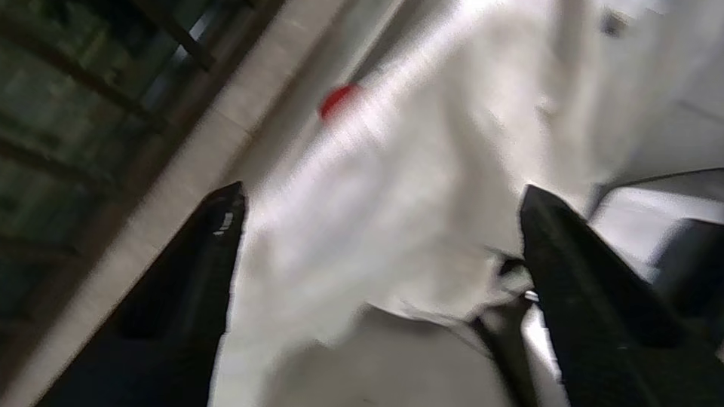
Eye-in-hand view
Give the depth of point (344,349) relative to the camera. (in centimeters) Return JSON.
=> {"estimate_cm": 98.0}
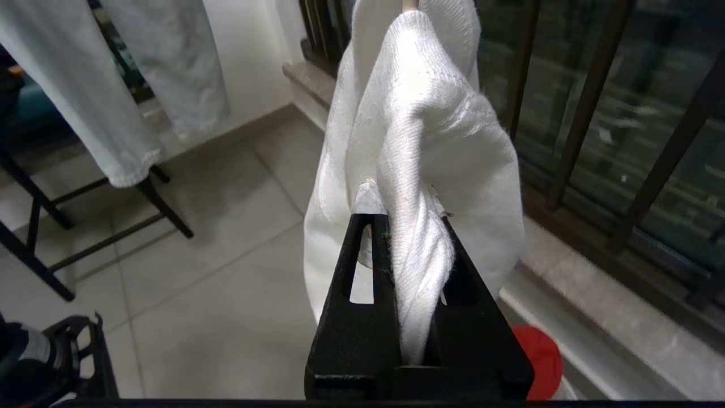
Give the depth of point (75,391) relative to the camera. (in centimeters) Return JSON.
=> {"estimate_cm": 45.6}
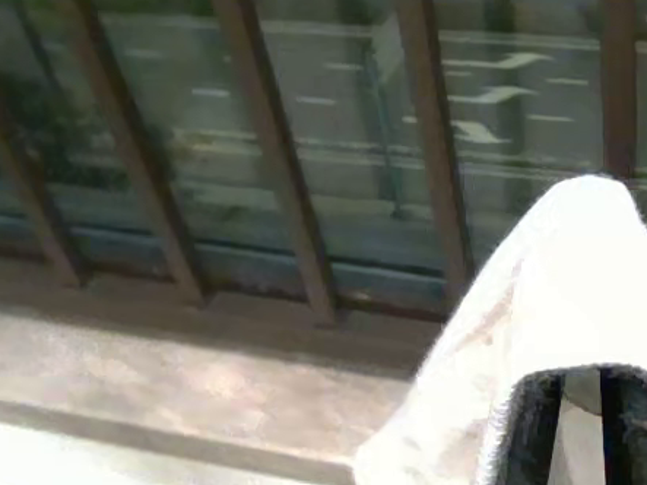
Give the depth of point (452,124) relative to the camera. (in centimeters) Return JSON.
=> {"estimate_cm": 66.3}
